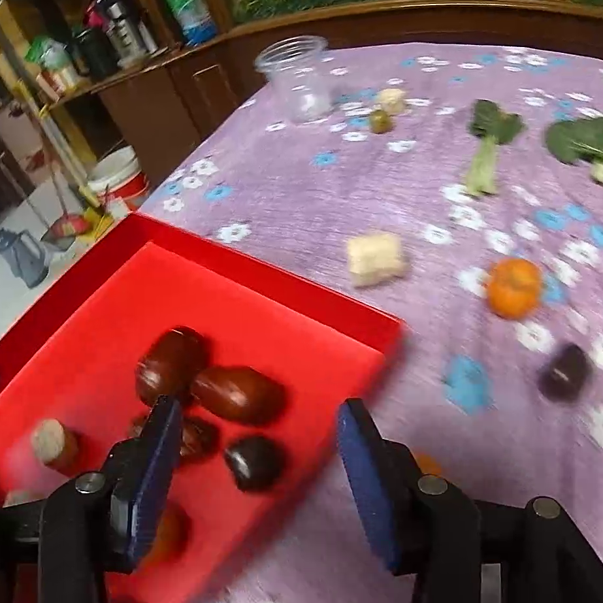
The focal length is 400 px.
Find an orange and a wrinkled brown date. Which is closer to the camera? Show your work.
Orange: at (515, 279), depth ≈ 17.2 cm
Wrinkled brown date: at (178, 357), depth ≈ 21.5 cm
Depths: 17.2 < 21.5
Closer to the camera: orange
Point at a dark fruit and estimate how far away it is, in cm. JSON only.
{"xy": [254, 460], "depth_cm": 16.4}
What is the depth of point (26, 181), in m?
3.152
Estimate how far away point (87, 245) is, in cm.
202.7
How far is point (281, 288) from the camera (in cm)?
22.8
